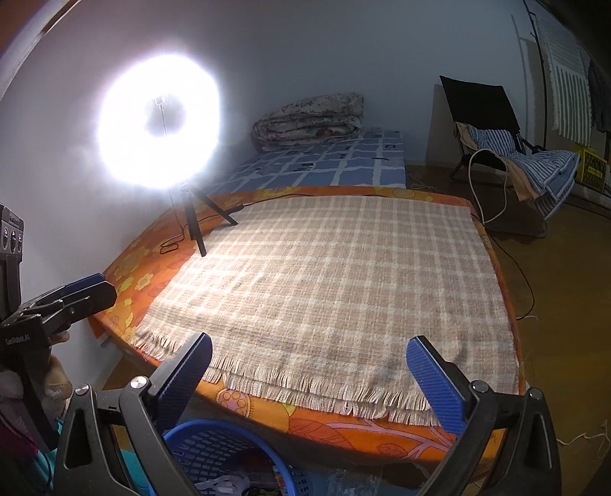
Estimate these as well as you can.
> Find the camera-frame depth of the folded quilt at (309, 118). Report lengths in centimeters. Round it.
That's 129 cm.
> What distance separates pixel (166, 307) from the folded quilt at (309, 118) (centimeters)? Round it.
It's about 138 cm.
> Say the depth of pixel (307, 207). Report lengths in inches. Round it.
Estimated at 24 in.
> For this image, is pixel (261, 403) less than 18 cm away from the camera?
No
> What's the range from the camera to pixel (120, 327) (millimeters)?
Around 405 mm.
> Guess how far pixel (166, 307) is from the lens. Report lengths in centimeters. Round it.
Around 41 cm.
